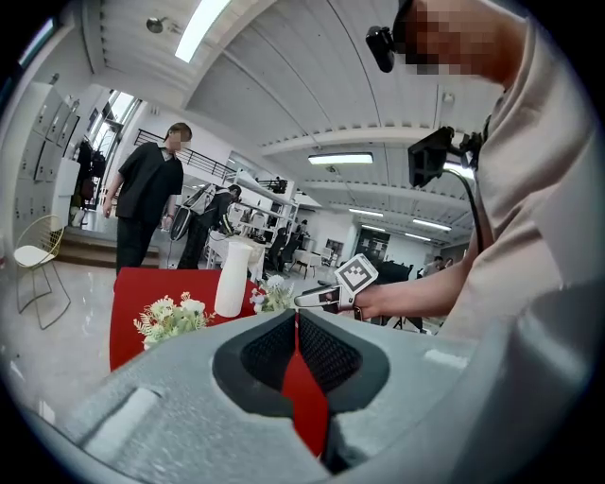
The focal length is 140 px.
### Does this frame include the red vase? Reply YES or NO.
NO

